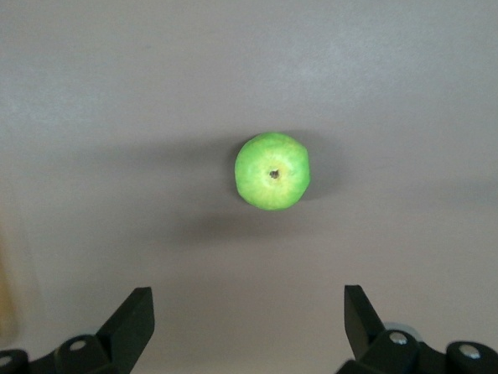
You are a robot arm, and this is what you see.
L/R offset from the fingertips to the apple at (272, 160): right 15 mm
Wrist camera up/down from the gripper axis toward the apple at (272, 160): up
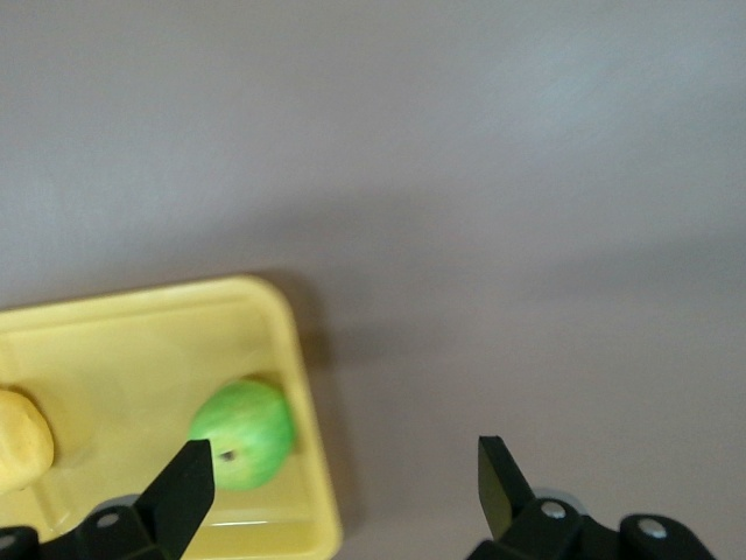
L/R offset from the fingertips to the apple at (245, 420): left 83 mm
Wrist camera up/down from the gripper axis toward the yellow potato at (27, 446): down
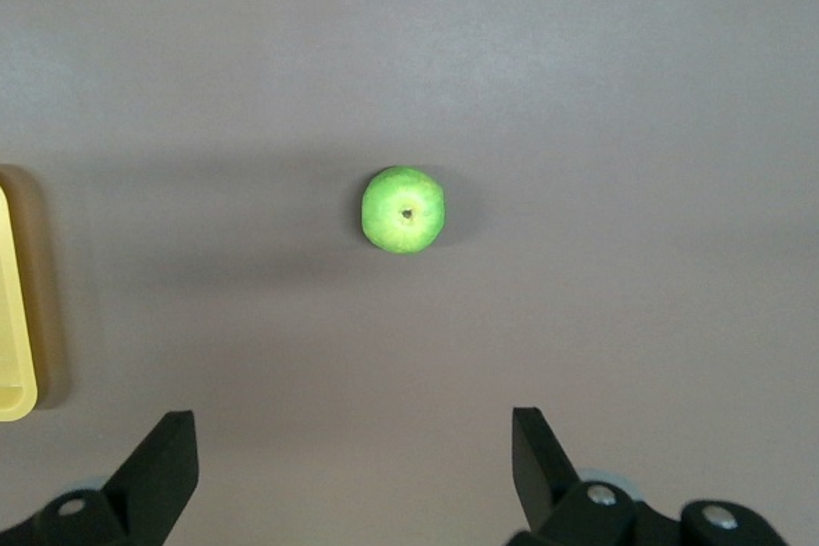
L/R offset from the fingertips to the apple at (403, 201): right 26 mm
Wrist camera up/down from the gripper axis toward the apple at (403, 201): up
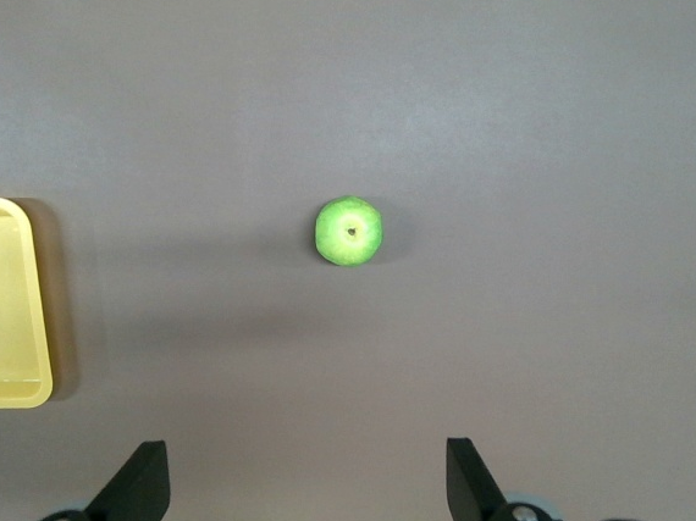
L/R offset from the fingertips to the apple at (348, 231): right 25 mm
Wrist camera up/down from the gripper axis toward the apple at (348, 231): up
